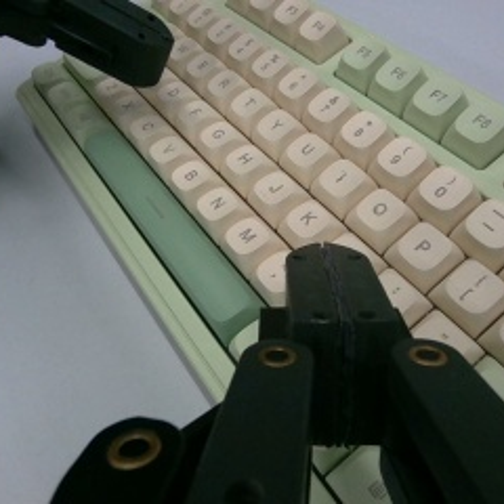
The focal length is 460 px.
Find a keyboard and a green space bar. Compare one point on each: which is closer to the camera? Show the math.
Keyboard: pixel (303, 139), depth: about 17.1 cm
Green space bar: pixel (225, 301), depth: about 14.5 cm
Compare the depths: 14.5 < 17.1
Answer: green space bar
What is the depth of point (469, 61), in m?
0.22
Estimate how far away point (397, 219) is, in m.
0.14
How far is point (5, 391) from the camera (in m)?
0.17
